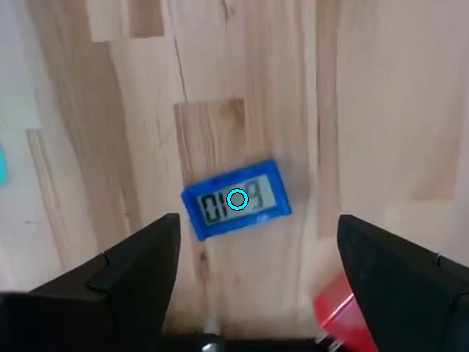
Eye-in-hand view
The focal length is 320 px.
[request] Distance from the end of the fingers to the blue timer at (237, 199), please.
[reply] 94 millimeters in a straight line.
